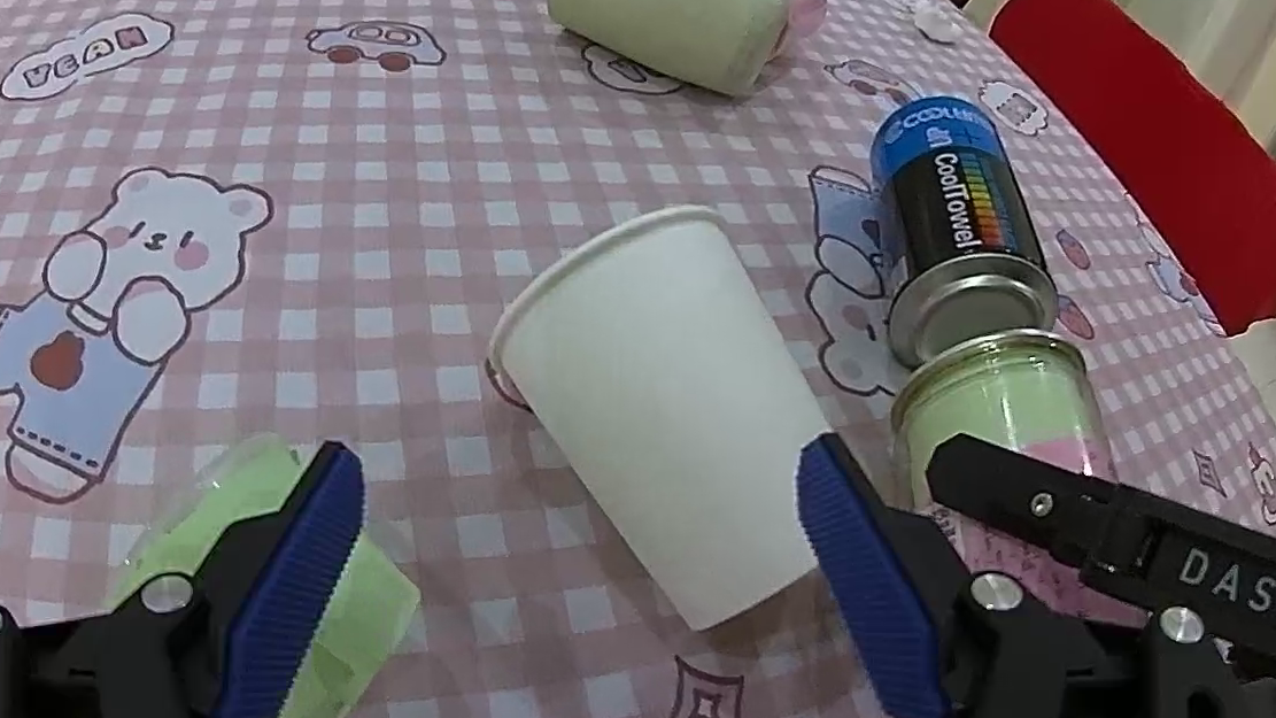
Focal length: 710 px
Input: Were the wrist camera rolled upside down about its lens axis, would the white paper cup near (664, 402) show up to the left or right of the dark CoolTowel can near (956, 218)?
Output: right
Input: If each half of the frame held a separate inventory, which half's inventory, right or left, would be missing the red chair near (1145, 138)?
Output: left
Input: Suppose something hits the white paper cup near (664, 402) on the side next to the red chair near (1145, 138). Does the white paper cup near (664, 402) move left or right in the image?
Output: left
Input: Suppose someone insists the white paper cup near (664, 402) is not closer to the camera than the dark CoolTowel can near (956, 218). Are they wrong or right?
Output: wrong
